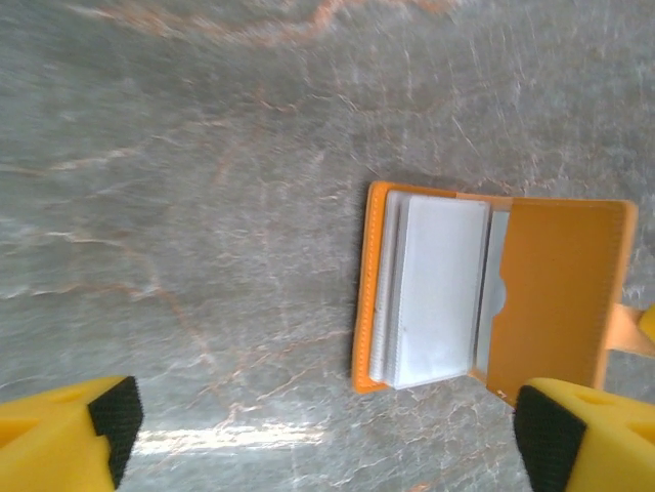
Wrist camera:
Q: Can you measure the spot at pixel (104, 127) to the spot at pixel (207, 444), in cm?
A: approximately 13.7 cm
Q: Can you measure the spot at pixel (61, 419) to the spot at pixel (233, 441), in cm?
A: approximately 12.6 cm
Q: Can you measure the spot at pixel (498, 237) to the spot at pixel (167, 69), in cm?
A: approximately 17.1 cm
